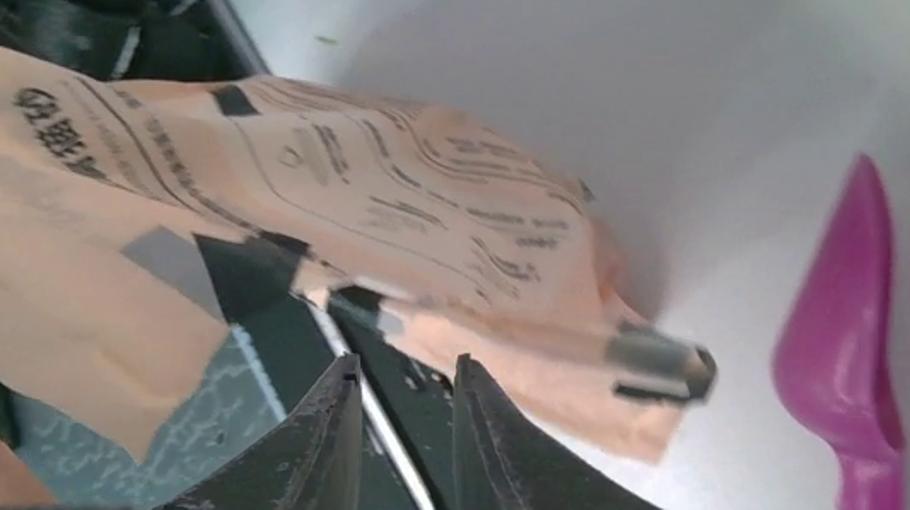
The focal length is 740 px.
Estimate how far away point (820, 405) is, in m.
0.299
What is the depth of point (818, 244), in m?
0.304
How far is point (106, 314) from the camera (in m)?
0.178
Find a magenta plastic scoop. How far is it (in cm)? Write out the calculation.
Pixel: (828, 359)
Edge pixels: (777, 344), (886, 337)
Span in pixels = sqrt((886 - 777)^2 + (344 - 337)^2) = 109 px
Actual span: about 4.2 cm
Depth = focal length * actual span / span in pixels = 740 * 4.2 / 109 = 28.5 cm
